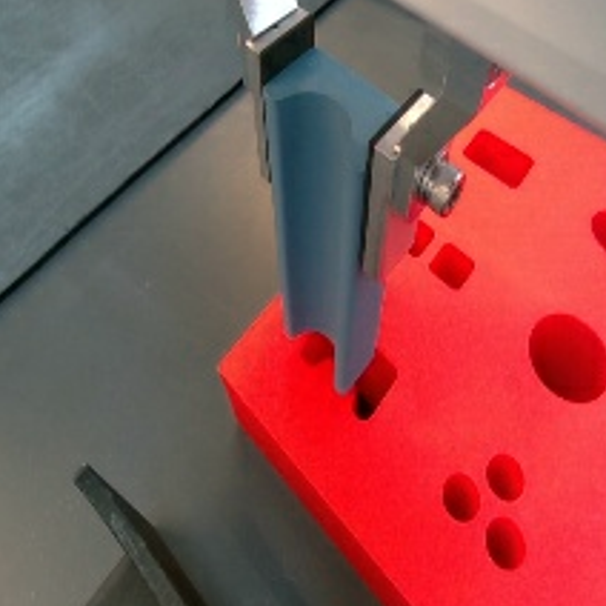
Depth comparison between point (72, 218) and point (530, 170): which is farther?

point (72, 218)

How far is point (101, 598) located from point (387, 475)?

approx. 0.14 meters

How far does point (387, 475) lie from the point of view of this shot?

approx. 0.18 meters

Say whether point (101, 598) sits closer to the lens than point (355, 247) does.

no

